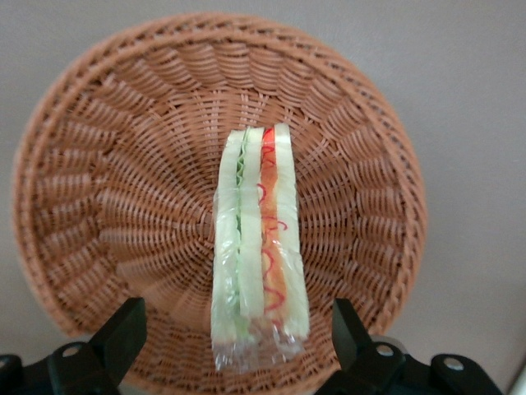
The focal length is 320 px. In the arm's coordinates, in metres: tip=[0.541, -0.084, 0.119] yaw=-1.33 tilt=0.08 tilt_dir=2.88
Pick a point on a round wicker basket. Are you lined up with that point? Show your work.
Round wicker basket: at (119, 154)
Going straight down, the gripper lands at: (241, 304)
Offset right in the picture: about -0.108 m
Offset up in the picture: about 0.067 m
Picture right, in the arm's axes = (cos(yaw), sin(yaw)) = (cos(-1.33), sin(-1.33)) = (0.238, -0.971)
Picture up, in the arm's axes = (-sin(yaw), cos(yaw)) = (0.971, 0.238)
Move = offset right * picture right + offset up * picture up = -0.108 * (0.238, -0.971) + 0.067 * (0.971, 0.238) = (0.039, 0.121) m
New position = tip + move = (0.541, -0.084) + (0.039, 0.121) = (0.580, 0.037) m
Length of the move = sqrt(0.039^2 + 0.121^2) = 0.127 m
Lined up (within 0.02 m)? 0.127 >= 0.02, so no
